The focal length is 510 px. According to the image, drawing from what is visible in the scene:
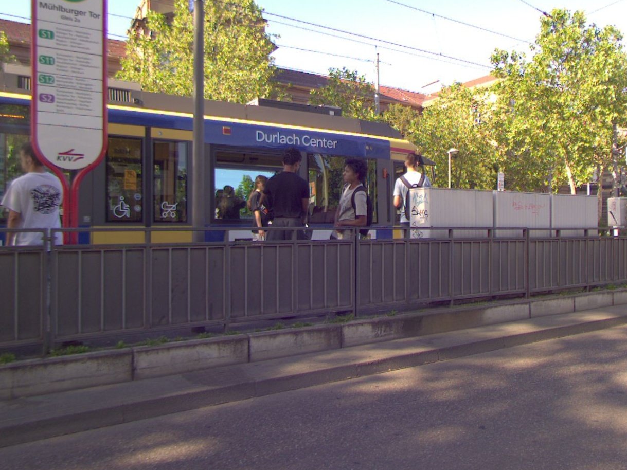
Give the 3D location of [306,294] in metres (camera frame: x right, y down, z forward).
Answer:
(-0.06, 0.58, 5.18)

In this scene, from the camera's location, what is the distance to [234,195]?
871 cm

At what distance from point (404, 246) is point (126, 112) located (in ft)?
15.6

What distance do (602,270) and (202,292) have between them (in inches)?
249

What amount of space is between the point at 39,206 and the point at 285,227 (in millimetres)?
2234

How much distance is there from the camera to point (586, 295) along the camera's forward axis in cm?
729

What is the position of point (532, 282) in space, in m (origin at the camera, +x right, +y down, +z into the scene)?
(3.08, 0.64, 6.96)

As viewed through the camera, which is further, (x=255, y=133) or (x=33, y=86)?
(x=255, y=133)

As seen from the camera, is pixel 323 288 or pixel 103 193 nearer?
pixel 323 288

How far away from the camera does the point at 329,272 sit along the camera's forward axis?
17.5 feet

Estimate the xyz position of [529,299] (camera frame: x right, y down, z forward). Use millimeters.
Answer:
(2915, 830, 6684)

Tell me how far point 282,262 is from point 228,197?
13.6ft

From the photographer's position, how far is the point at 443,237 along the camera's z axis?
20.1 feet

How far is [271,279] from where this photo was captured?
16.3 ft

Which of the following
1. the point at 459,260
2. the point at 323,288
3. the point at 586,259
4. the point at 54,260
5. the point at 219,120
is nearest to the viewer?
the point at 54,260

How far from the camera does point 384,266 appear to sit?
5694mm

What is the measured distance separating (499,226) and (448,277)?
1154 millimetres

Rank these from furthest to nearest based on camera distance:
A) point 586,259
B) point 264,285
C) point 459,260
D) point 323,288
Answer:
point 586,259 → point 459,260 → point 323,288 → point 264,285

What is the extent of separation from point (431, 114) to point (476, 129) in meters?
6.16

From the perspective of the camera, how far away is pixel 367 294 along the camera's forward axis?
5.53 metres

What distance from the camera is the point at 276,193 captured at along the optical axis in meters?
5.41

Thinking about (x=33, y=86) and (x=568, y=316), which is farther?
(x=568, y=316)

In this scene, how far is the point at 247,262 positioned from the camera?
489 cm
